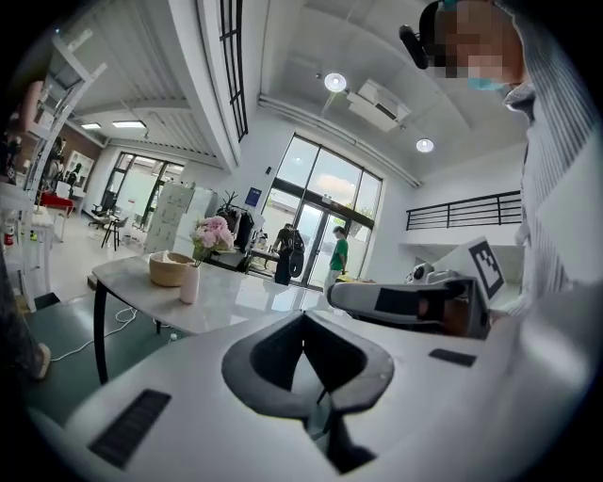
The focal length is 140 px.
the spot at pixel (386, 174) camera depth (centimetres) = 440
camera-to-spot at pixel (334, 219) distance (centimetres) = 427
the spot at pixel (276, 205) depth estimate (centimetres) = 386
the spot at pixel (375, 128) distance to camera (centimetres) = 377
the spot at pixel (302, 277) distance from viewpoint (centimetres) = 403
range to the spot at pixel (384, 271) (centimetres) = 428
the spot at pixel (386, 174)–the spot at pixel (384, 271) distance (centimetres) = 342
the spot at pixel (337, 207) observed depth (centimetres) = 422
